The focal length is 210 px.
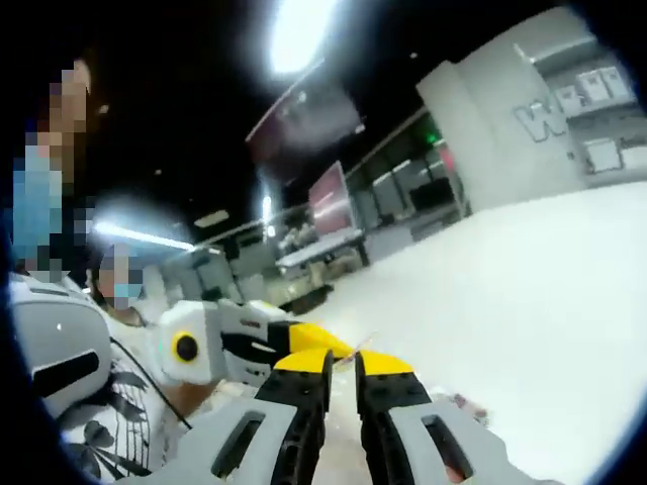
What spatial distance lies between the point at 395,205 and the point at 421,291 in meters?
4.381

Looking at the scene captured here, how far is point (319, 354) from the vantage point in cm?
9.8

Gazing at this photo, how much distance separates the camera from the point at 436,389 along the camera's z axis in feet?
0.486

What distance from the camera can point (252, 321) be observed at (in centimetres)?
16.1

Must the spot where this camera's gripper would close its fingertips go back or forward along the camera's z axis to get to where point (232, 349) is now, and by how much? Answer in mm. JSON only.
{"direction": "forward", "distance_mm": 39}

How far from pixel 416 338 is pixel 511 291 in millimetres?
159

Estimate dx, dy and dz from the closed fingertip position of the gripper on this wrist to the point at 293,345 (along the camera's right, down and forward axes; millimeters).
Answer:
(-45, 15, 19)

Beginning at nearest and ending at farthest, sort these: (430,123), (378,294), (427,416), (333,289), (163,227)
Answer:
(427,416)
(378,294)
(333,289)
(430,123)
(163,227)

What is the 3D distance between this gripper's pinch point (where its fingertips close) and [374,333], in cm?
19.0

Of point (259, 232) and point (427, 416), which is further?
point (259, 232)

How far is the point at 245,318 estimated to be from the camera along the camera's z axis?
16.3 cm

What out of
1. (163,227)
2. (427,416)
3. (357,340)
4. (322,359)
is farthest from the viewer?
(163,227)

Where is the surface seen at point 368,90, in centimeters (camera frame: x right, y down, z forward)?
(48.2, -258.6, 270.1)

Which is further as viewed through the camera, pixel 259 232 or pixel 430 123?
pixel 259 232

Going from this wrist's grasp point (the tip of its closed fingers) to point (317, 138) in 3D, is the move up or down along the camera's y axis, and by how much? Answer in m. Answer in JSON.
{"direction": "up", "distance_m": 0.455}

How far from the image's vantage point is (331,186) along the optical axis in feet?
2.514

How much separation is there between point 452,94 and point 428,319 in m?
3.460

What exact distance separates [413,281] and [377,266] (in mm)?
305

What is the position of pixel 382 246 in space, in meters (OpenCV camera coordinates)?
(0.584, -0.069, 2.789)

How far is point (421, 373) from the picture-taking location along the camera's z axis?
180 millimetres

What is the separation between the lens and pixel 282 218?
4991mm

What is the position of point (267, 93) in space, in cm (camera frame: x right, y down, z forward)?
(-93.7, -208.3, 213.9)

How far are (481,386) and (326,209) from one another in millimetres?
802

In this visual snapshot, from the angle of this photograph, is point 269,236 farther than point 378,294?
Yes

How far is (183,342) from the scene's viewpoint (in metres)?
0.132

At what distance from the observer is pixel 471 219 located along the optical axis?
0.942 meters

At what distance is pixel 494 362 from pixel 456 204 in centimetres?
324.1
